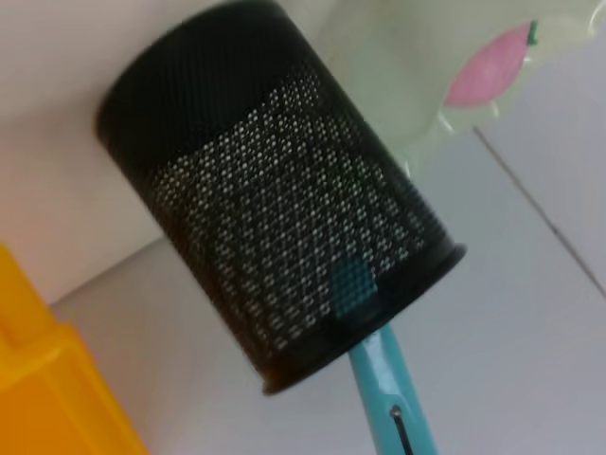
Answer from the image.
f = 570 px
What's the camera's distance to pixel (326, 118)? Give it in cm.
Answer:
around 17.2 centimetres
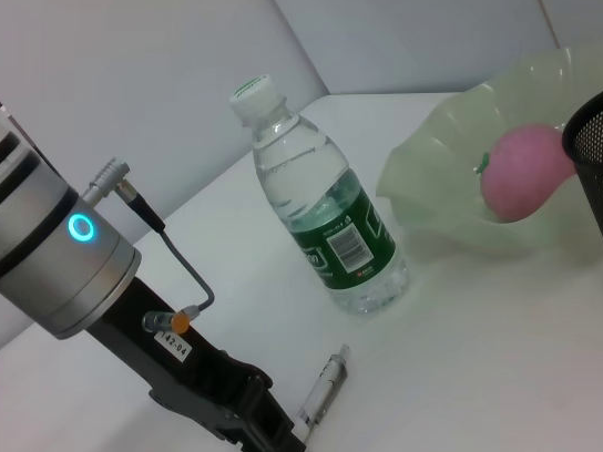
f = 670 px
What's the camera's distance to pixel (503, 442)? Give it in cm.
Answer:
around 33.1 centimetres
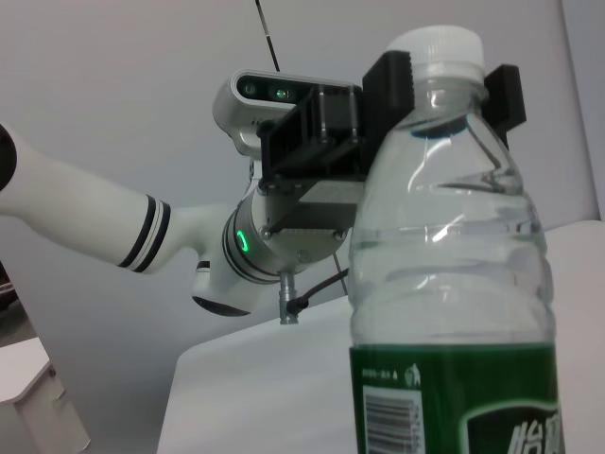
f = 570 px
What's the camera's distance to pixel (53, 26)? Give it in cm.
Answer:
around 65.1 centimetres
